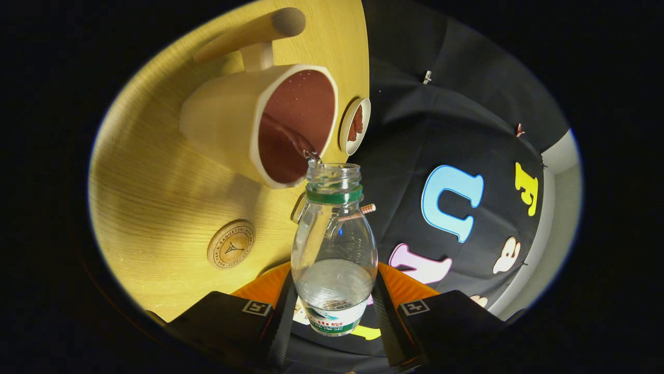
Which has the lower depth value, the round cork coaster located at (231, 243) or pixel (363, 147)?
The round cork coaster located at (231, 243)
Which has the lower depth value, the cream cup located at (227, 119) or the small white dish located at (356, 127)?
The cream cup
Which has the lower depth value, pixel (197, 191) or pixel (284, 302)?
Pixel (284, 302)
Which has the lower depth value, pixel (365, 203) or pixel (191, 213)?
Pixel (191, 213)
